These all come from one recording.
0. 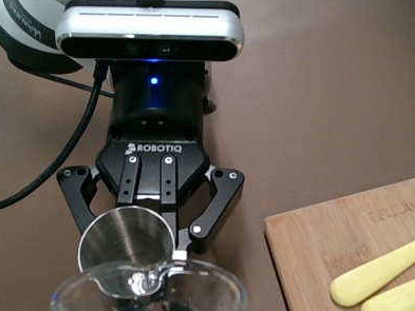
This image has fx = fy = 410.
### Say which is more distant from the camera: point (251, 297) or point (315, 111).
Point (315, 111)

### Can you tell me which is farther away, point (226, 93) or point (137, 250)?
Point (226, 93)

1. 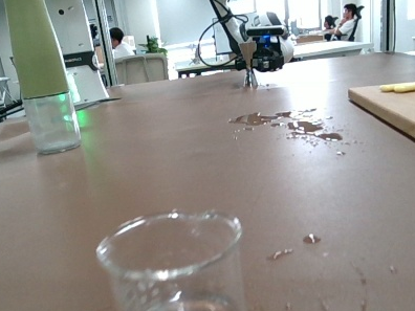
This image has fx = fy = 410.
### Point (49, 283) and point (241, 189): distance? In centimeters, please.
17.4 centimetres

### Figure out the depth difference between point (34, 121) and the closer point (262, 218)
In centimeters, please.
30.1 centimetres

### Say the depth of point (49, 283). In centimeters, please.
22.9 centimetres

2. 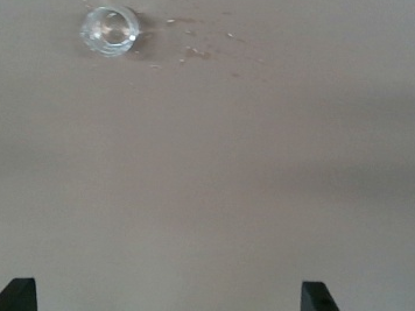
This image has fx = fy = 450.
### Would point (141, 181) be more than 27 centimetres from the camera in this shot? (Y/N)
Y

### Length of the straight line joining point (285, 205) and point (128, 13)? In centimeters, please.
29.4 centimetres

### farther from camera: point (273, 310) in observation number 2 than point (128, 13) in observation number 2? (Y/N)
Y

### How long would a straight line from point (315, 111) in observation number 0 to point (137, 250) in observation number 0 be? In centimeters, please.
28.3 centimetres

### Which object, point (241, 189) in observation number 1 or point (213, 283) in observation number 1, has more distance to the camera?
Point (241, 189) in observation number 1

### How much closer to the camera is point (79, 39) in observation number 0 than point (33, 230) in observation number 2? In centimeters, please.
35.5 centimetres

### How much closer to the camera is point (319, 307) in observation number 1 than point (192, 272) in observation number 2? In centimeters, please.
42.3 centimetres

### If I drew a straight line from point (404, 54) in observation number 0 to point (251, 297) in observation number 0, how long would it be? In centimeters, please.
33.8 centimetres

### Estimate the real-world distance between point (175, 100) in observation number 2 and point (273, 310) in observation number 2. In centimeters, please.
32.0 centimetres

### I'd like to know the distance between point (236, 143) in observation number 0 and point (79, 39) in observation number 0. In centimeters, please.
24.2 centimetres

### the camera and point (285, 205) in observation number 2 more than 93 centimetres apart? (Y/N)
N

